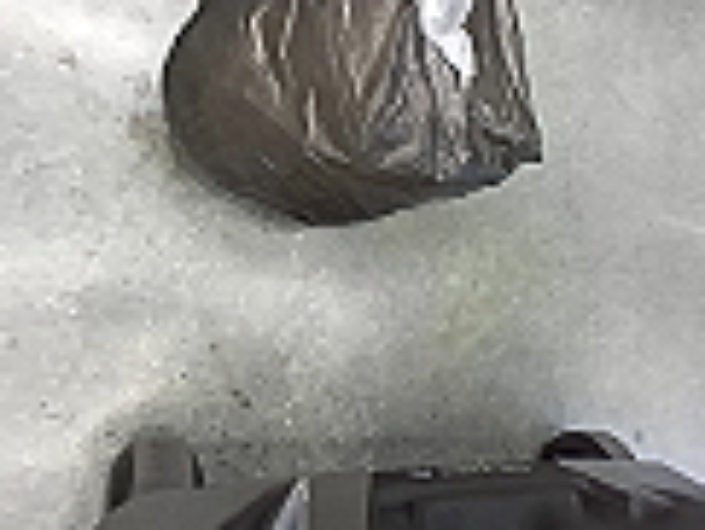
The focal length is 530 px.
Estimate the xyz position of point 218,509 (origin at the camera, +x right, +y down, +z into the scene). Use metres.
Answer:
(-0.116, 0.214, 0.465)

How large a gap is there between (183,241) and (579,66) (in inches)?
28.66

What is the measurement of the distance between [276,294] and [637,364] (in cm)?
69.3

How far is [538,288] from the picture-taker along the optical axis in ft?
2.73

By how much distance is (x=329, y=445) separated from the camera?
0.66 meters

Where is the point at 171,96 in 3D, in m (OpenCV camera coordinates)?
(-0.167, -0.157, 0.500)

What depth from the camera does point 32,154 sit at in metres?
0.55

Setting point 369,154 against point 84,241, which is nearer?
point 369,154

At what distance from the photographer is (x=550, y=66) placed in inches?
34.20

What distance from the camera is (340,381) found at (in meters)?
0.67

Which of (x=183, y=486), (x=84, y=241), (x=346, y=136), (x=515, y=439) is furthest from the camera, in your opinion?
(x=515, y=439)

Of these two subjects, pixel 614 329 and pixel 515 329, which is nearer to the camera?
pixel 515 329

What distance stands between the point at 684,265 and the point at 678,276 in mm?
30

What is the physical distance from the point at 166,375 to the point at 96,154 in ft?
0.81

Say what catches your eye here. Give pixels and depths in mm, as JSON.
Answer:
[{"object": "trash bag", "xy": [346, 119], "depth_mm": 436}]

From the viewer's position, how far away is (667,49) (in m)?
1.01

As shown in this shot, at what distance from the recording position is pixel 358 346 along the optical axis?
2.244 feet

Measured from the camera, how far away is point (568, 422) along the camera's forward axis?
2.785 ft
